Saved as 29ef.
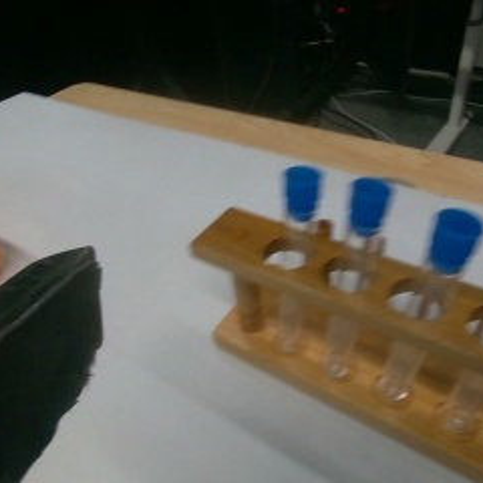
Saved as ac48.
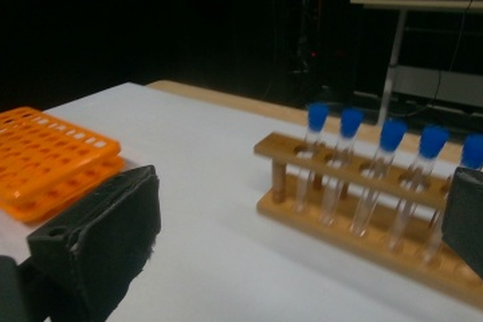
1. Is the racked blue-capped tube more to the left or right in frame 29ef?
Right
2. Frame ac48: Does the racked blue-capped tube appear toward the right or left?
Right
